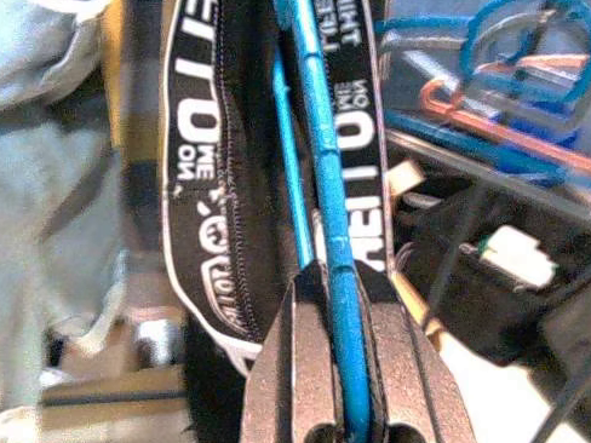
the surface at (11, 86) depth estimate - 25.7 centimeters
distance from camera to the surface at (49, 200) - 33.5 centimeters
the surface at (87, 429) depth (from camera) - 88.9 centimeters
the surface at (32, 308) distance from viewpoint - 35.6 centimeters
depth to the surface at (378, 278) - 8.9 centimeters
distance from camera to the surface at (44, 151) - 31.4 centimeters
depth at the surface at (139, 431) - 90.1 centimeters
